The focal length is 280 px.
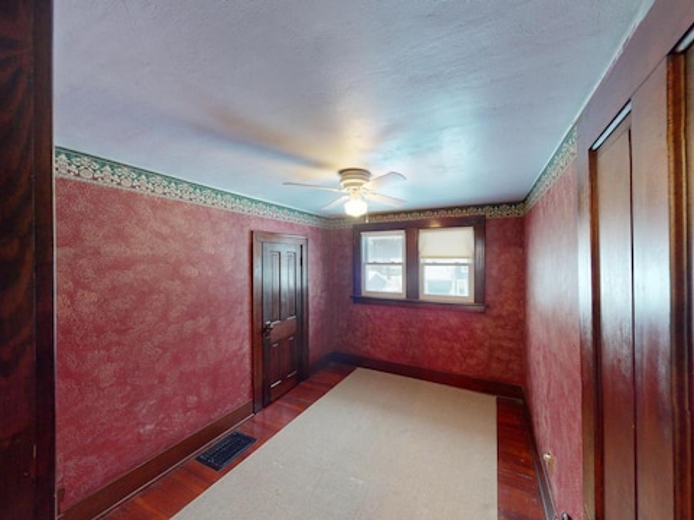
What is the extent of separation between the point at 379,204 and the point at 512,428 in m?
2.72

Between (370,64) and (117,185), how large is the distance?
2.06 m

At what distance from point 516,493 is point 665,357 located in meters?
2.22

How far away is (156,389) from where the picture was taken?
246cm

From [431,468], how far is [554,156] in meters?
2.45

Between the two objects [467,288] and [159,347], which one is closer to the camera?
[159,347]

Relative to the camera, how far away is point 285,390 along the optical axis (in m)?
3.59

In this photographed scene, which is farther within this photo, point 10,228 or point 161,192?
point 161,192

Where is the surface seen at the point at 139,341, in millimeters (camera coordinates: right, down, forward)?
(-1484, 604, 2346)

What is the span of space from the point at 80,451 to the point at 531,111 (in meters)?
3.29

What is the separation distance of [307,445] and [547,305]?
7.56ft

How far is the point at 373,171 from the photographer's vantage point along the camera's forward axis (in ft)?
6.84

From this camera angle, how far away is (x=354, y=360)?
4.18m

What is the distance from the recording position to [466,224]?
333 cm

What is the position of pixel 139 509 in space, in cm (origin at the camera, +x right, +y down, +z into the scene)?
(-135, 168, 214)

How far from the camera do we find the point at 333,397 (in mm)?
3354

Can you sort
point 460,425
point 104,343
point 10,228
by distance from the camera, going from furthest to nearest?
point 460,425 > point 104,343 > point 10,228

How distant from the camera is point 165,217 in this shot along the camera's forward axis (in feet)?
8.23

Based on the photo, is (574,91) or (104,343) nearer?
(574,91)

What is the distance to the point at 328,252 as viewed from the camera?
4.43 metres

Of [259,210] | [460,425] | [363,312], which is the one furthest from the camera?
[363,312]

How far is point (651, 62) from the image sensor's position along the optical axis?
0.44 meters

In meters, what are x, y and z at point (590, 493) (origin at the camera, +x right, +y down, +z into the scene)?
(0.66, 0.63, 0.67)
